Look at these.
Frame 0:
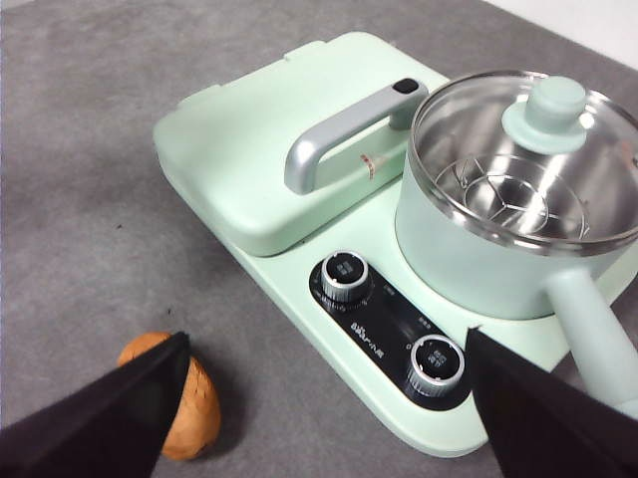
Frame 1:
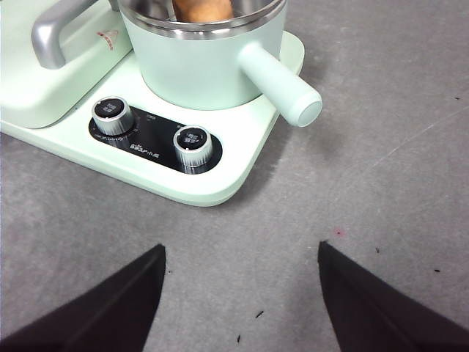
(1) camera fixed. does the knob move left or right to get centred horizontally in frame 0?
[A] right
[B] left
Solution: B
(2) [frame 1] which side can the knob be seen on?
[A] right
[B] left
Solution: B
